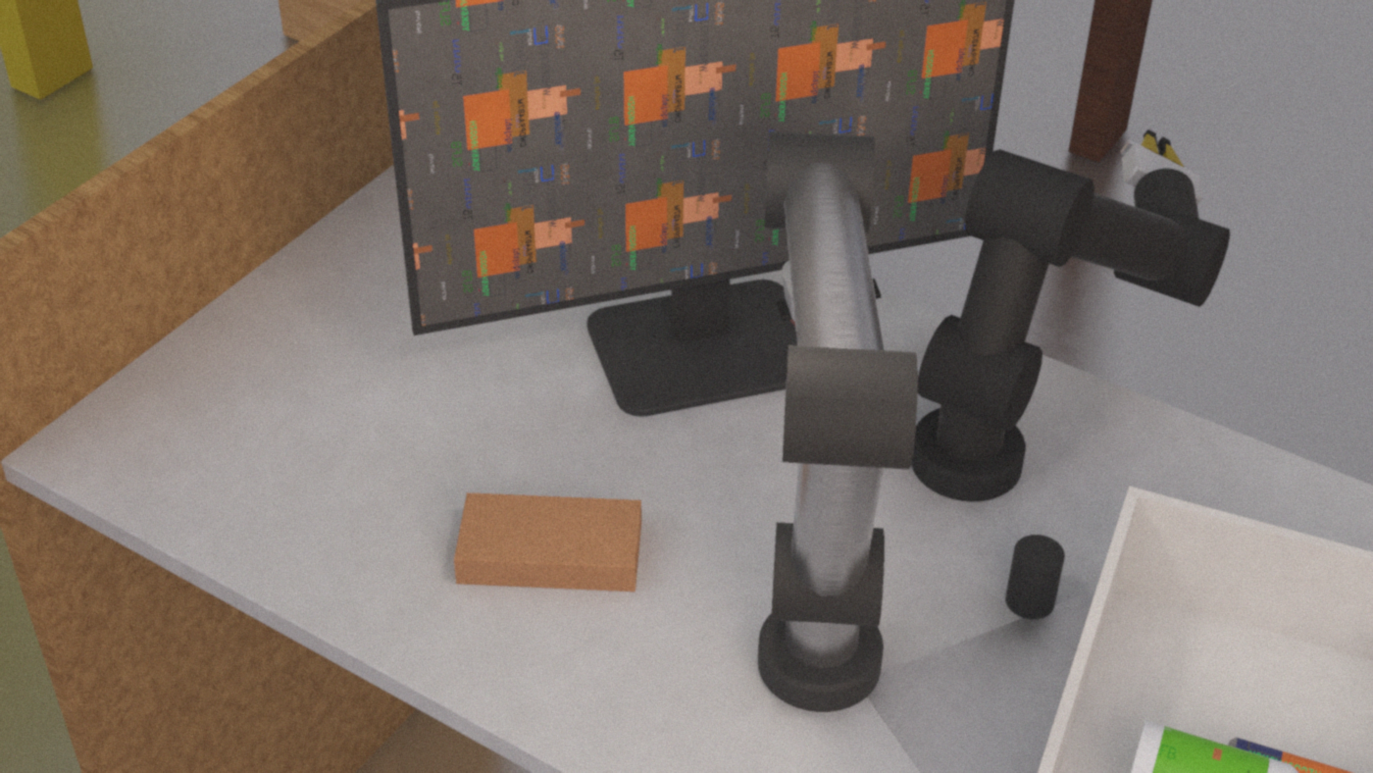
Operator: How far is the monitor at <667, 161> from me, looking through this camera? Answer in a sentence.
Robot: Measured from the camera, the monitor at <667, 161> is 5.9 ft away.
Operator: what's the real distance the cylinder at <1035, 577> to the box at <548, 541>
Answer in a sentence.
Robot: Going straight from the cylinder at <1035, 577> to the box at <548, 541> covers 1.4 ft.
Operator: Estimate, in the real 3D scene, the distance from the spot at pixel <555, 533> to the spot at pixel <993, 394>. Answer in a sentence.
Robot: The direct distance between the spot at pixel <555, 533> and the spot at pixel <993, 394> works out to 1.4 ft.
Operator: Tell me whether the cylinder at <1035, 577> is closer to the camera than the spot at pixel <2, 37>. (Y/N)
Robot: Y
